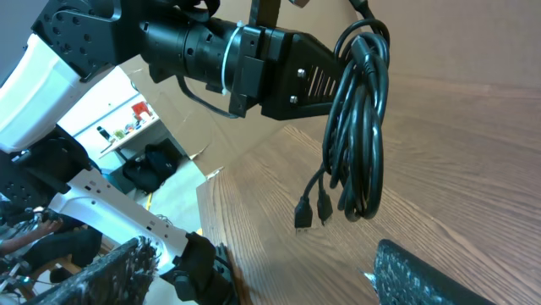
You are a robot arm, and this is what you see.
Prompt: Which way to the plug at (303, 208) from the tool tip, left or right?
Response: right

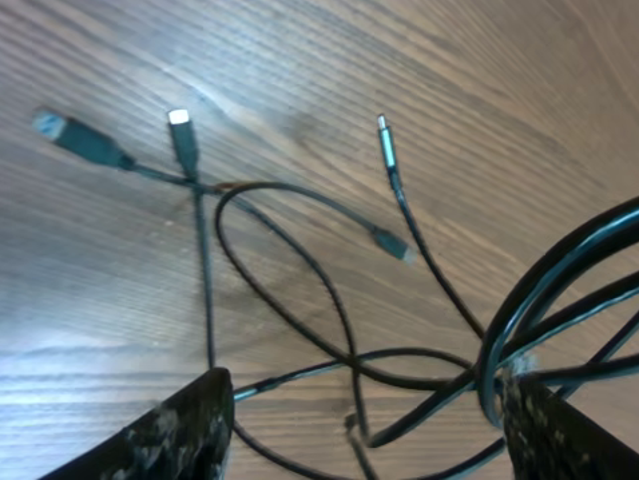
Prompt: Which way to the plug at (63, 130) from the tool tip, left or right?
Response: left

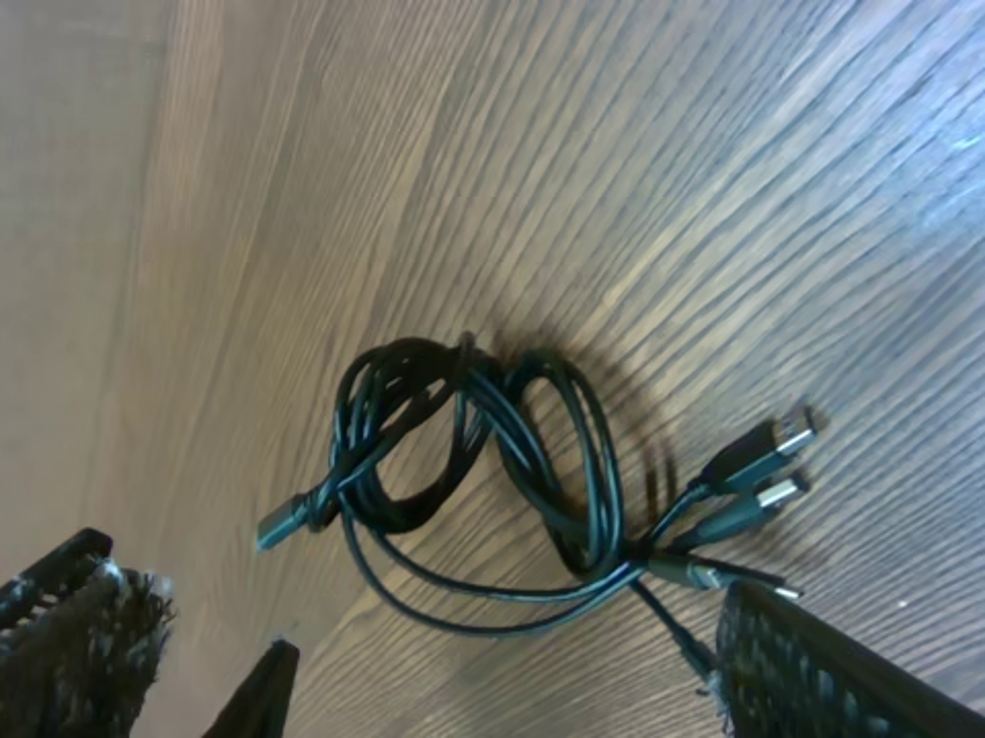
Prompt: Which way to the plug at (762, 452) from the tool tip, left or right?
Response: right

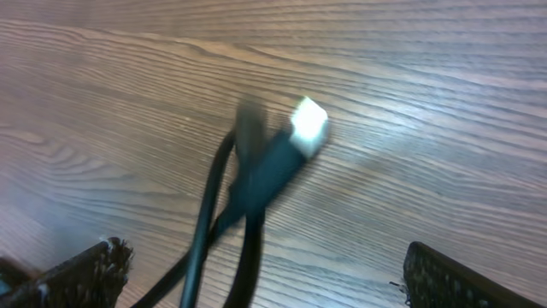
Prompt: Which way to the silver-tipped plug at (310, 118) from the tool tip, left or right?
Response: right

